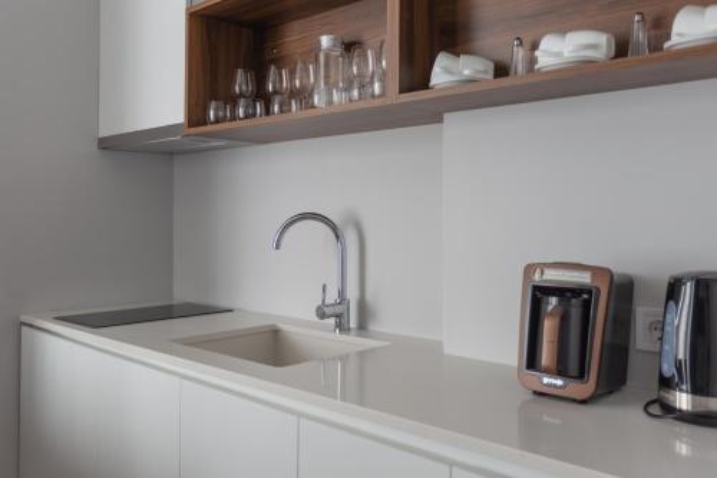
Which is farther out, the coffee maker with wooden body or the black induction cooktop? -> The black induction cooktop, it's more distant.
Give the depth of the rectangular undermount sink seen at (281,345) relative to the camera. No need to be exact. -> 10 ft.
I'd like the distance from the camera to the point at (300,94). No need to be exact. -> 10 ft from the camera.
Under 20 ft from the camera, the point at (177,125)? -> yes
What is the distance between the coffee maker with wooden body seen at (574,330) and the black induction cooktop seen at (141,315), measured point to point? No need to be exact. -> Best guess: 5 ft.
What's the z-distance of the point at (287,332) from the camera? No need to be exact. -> I'd say 10 ft.
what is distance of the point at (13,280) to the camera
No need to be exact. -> Its depth is about 11 ft.
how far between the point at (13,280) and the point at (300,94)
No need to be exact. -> The distance is about 4 ft.
